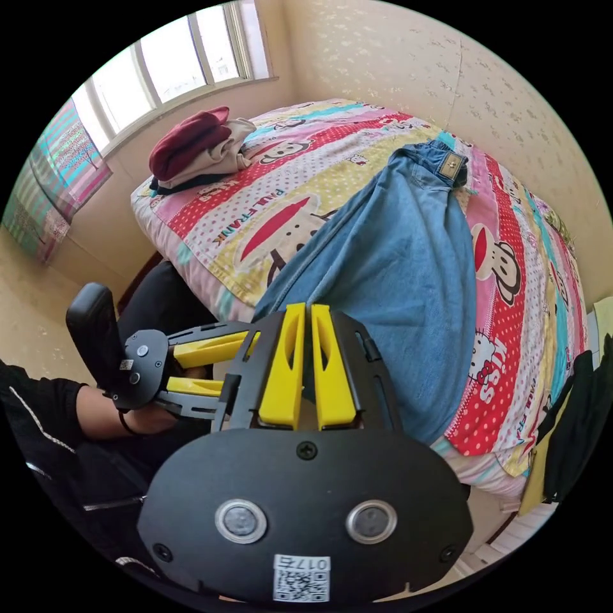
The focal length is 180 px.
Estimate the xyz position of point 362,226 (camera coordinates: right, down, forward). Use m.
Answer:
(0.102, -0.160, 0.298)

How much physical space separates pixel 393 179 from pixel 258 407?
1.748 feet

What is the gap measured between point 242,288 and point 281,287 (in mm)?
69

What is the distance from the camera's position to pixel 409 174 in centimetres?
35.7

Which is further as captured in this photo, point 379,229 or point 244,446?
point 379,229

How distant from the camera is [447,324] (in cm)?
22.7

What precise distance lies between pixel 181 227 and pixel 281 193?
26.0 cm

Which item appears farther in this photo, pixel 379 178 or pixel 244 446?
pixel 379 178

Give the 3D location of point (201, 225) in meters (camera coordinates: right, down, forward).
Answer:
(-0.239, -0.199, 0.335)

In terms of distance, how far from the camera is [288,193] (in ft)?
1.151

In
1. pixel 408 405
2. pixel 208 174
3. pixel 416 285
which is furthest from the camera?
pixel 208 174

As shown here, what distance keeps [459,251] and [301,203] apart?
0.349 meters

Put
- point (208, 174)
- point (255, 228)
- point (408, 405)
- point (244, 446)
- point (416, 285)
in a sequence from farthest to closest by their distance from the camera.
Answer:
point (208, 174) → point (255, 228) → point (416, 285) → point (408, 405) → point (244, 446)

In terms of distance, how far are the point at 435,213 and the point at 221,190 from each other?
1.780 feet

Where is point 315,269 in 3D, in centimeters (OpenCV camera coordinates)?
(1.3, -6.8, 27.2)

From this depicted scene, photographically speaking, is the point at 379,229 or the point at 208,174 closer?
the point at 379,229

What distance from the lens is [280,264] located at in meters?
0.282

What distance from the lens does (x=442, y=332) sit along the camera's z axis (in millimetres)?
222

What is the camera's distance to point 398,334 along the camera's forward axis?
22.9 cm

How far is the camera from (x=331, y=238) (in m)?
0.293

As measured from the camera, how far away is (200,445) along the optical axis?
1.69 inches

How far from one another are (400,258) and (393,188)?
22.5 centimetres

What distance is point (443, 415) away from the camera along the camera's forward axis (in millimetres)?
184
